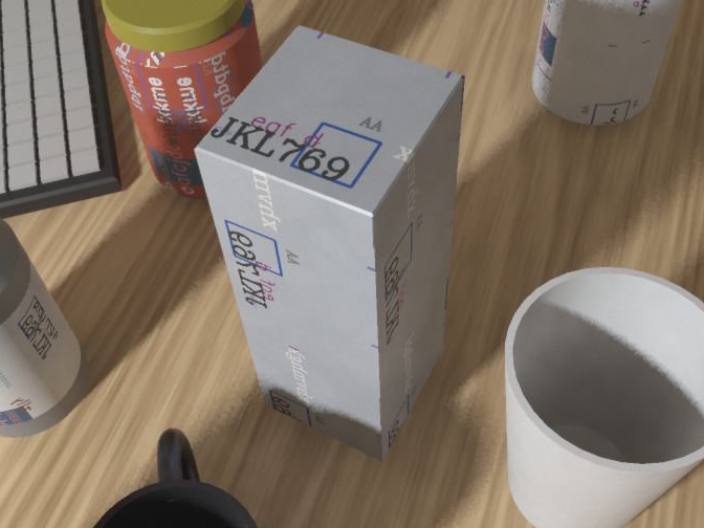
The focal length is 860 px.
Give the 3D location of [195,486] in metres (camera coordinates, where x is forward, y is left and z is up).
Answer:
(0.322, 0.059, -0.084)

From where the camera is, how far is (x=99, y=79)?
564 millimetres

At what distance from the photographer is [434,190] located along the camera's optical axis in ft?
1.032

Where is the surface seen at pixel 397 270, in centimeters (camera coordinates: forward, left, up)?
(31.0, -1.6, -0.2)

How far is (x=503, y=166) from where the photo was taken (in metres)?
0.521

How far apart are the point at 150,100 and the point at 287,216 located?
19.7 centimetres

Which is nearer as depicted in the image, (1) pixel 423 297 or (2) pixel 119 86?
(1) pixel 423 297

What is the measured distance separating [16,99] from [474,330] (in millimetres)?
331

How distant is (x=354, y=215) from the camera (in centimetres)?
26.5

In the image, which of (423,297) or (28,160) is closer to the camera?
(423,297)

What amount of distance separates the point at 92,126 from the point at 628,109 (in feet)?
1.084

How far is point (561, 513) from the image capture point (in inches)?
13.97

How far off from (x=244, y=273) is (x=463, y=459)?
153mm

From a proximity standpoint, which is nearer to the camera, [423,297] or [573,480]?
[573,480]

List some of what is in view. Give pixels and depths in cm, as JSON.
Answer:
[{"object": "cup", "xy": [613, 395], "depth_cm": 39.0}, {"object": "box", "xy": [338, 228], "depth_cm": 27.6}]

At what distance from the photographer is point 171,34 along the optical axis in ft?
1.356

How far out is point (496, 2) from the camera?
611mm

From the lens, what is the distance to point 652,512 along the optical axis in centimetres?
39.4
